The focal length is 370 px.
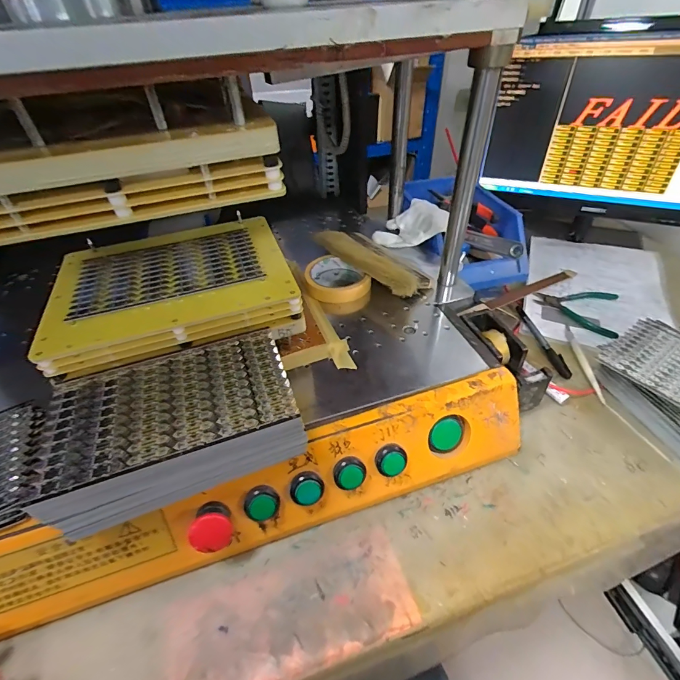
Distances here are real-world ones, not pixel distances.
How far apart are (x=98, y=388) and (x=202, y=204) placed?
0.182 metres

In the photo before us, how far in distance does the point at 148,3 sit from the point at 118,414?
1.130ft

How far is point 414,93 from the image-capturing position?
157.9 centimetres

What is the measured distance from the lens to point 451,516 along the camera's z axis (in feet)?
1.225

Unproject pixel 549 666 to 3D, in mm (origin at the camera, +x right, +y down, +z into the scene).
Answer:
(492, 767, 859)

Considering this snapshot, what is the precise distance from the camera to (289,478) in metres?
0.344

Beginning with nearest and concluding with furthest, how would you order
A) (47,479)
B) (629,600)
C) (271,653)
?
(47,479) → (271,653) → (629,600)

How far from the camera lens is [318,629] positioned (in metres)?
0.312

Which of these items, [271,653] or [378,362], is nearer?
[271,653]

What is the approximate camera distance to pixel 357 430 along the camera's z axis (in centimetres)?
35.4

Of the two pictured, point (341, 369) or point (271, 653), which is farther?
point (341, 369)

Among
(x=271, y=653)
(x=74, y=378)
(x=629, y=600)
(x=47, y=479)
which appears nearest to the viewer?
(x=47, y=479)

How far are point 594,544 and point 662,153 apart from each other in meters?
0.613

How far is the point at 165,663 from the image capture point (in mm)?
296

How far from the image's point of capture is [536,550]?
34.7 centimetres

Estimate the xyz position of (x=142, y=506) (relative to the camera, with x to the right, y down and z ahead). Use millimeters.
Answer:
(-158, 133, 293)

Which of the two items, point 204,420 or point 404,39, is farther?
point 204,420

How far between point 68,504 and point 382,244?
504 millimetres

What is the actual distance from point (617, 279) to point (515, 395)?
418 millimetres

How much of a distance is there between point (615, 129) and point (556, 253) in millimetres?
208

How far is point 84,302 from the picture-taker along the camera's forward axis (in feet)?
1.213

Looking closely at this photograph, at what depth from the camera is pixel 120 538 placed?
31.5 cm

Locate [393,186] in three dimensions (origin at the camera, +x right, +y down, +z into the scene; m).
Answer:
(0.087, -0.251, 0.598)
